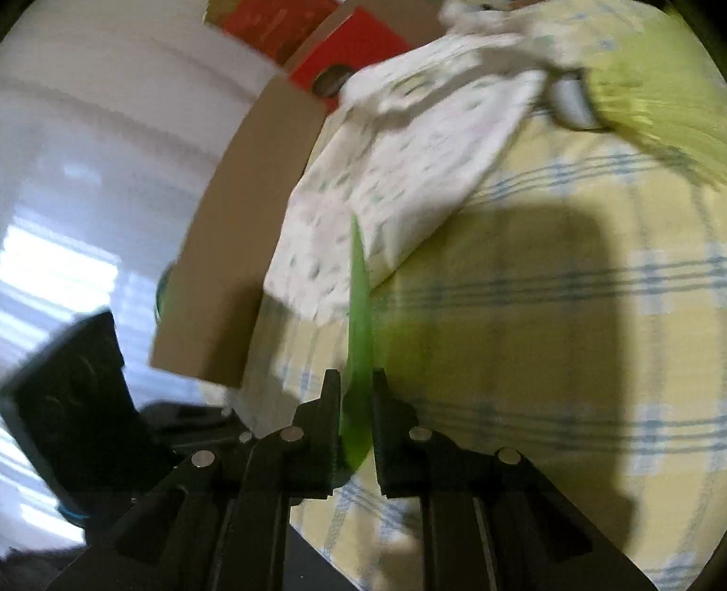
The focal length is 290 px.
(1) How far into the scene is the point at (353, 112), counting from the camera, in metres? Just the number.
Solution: 0.145
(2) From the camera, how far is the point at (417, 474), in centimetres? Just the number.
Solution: 6.7
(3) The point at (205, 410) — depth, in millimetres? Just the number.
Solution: 147
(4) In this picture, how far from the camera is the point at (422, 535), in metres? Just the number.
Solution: 0.080
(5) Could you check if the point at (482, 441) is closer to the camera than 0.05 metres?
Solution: Nope.
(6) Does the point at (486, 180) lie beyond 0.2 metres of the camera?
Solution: Nope.
